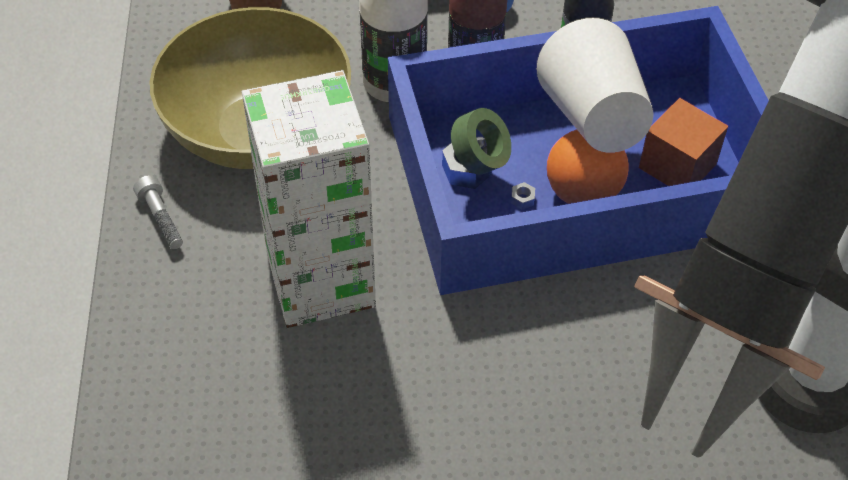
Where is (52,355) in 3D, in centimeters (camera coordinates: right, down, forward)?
(-59.8, 18.6, 202.3)

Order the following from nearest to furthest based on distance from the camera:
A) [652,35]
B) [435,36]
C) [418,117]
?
[418,117]
[652,35]
[435,36]

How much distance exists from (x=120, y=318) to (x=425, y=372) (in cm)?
24.8

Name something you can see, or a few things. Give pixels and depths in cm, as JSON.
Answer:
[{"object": "box", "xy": [313, 195], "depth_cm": 87.7}]

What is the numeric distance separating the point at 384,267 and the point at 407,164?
96 mm

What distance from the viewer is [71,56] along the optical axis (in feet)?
7.963

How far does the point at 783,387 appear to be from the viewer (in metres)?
0.929

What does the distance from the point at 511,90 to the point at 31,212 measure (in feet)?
4.330

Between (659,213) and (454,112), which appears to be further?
(454,112)

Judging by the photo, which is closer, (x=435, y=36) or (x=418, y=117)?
(x=418, y=117)

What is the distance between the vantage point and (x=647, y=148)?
1.072m

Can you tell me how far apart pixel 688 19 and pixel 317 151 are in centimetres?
42.2

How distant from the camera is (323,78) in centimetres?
88.7

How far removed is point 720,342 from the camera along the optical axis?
0.993 m

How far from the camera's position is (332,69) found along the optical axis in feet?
3.671

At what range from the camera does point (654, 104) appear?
1.143 metres

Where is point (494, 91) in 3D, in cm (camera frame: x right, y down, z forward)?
(6.3, -13.3, 112.1)

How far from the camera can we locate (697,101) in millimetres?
1145
